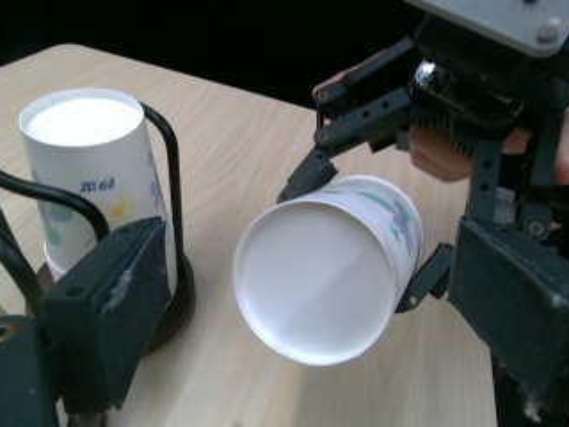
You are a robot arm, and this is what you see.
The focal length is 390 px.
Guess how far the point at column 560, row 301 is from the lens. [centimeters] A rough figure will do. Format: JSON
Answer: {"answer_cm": 6}
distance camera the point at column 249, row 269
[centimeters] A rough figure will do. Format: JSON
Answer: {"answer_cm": 13}
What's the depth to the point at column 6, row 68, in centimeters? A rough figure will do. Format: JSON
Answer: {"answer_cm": 48}
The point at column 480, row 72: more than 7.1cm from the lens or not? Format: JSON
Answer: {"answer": true}
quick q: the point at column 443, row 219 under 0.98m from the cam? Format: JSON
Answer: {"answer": true}
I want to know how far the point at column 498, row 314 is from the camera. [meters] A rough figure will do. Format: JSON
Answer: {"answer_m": 0.08}
